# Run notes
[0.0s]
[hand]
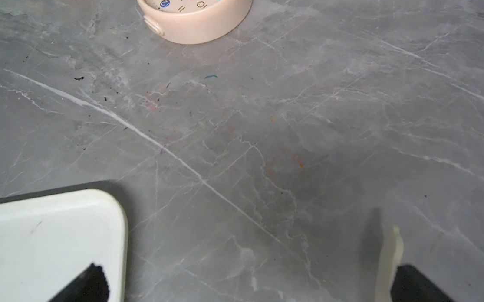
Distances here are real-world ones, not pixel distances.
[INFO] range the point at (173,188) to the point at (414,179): 19cm
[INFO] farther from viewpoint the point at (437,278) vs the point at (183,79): the point at (183,79)
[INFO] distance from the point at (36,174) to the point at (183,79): 15cm
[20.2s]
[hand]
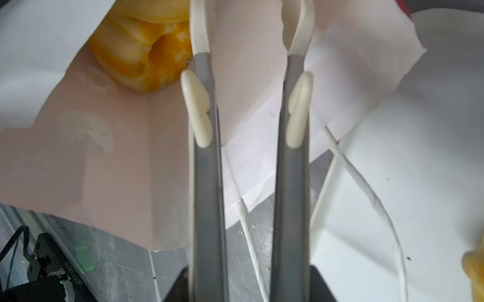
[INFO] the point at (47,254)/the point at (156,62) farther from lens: the point at (47,254)
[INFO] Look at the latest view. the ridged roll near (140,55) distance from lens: 22cm
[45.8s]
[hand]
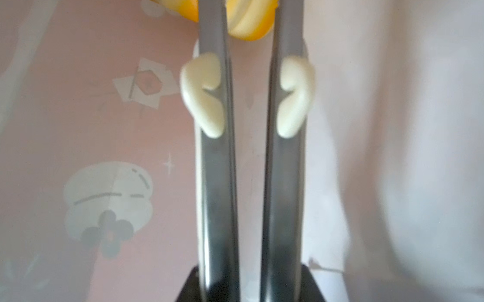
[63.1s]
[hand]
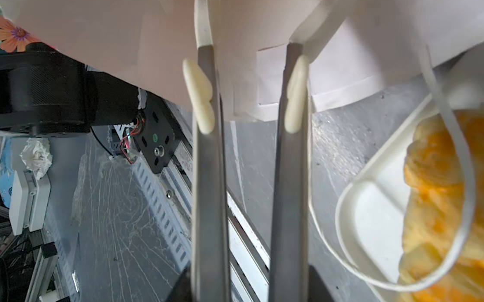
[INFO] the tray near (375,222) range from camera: 20cm
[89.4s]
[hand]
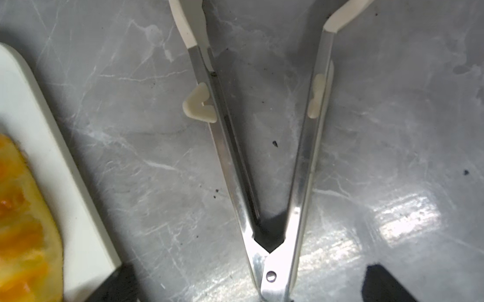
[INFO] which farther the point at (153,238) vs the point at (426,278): the point at (153,238)
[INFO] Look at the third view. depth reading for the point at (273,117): 8cm
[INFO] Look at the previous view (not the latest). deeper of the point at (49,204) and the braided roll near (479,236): the point at (49,204)
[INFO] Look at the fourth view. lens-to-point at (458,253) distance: 13cm
